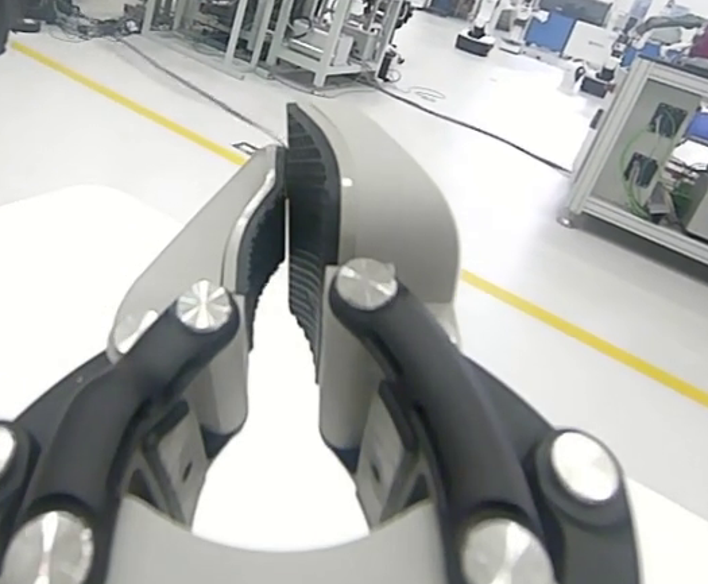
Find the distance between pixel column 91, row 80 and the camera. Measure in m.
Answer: 2.855 meters
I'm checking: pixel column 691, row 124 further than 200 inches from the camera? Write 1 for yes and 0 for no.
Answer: 0
